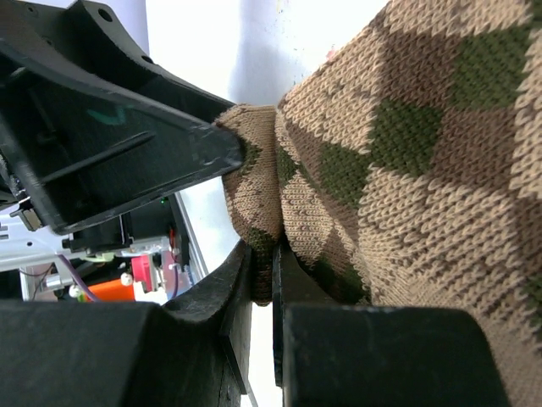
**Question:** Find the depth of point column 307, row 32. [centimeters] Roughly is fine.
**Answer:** 12 cm.

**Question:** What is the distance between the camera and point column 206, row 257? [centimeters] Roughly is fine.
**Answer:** 36 cm.

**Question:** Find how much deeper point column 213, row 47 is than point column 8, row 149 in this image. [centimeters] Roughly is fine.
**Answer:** 11 cm.

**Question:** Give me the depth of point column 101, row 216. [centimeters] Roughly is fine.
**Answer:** 14 cm.

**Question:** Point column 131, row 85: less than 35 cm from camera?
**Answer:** Yes.

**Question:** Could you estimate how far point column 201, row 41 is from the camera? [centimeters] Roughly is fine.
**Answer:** 26 cm.

